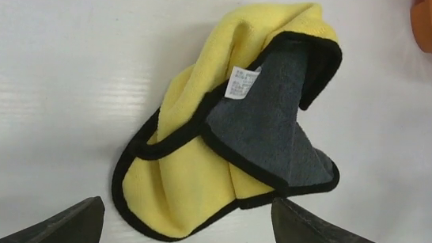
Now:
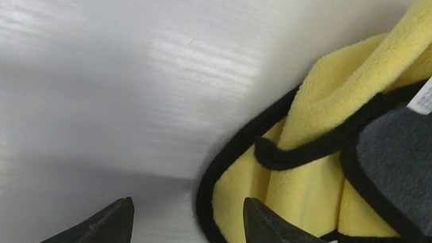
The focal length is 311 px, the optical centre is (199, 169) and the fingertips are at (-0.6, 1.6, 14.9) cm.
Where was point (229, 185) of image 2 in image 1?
[133, 181]
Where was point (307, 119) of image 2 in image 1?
[166, 121]
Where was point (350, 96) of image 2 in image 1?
[186, 99]
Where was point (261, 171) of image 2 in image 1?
[151, 164]
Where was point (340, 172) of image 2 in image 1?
[213, 152]
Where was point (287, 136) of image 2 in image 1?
[158, 136]
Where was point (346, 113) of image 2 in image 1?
[189, 111]
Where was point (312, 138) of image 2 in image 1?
[170, 132]
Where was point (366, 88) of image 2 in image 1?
[194, 91]
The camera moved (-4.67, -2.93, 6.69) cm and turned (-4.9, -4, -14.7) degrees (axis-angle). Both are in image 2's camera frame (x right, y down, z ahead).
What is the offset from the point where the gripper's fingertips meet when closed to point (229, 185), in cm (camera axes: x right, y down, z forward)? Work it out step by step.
Same point in image 1: (133, 181)
Lens distortion: small
Without the rotation = (133, 181) rotated by (4.9, 4, 14.7) degrees = (158, 140)
Parallax in x = 158 - 229 = -71 px
Pixels from centre = 158 - 199 = -41 px
Depth = (focal length * move right - pixels from centre * move ahead) / parallax = (311 * (-4.67) - (-41) * 6.69) / (-71) = (-1452.37 - (-274.29)) / (-71) = -1178.08 / (-71) = 16.6 cm
Right of the camera = (x - centre x) * depth / focal length = (229 - 199) * 16.6 / 311 = 1.6 cm
Down from the camera = (y - centre y) * depth / focal length = (185 - 169) * 16.6 / 311 = 0.9 cm
From the fingertips = (right, down, depth) - fingertips = (1.6, 0.9, 16.6) - (-0.6, 1.6, 14.9) = (2.2, -0.7, 1.7) cm
Between the fingers? no
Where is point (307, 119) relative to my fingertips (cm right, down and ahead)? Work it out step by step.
Same point in image 1: (166, 121)
Lens distortion: small
Without the rotation = (166, 121) rotated by (4.9, 4, 14.7) degrees = (204, 90)
Parallax in x = 204 - 307 = -103 px
Pixels from centre = 204 - 199 = 5 px
Depth = (focal length * move right - pixels from centre * move ahead) / parallax = (311 * (-4.67) - 5 * 6.69) / (-103) = (-1452.37 - 33.45) / (-103) = -1485.82 / (-103) = 14.4 cm
Right of the camera = (x - centre x) * depth / focal length = (307 - 199) * 14.4 / 311 = 5.0 cm
Down from the camera = (y - centre y) * depth / focal length = (119 - 169) * 14.4 / 311 = -2.3 cm
From the fingertips = (right, down, depth) - fingertips = (5.0, -2.3, 14.4) - (-0.6, 1.6, 14.9) = (5.6, -3.9, -0.5) cm
Between the fingers? no
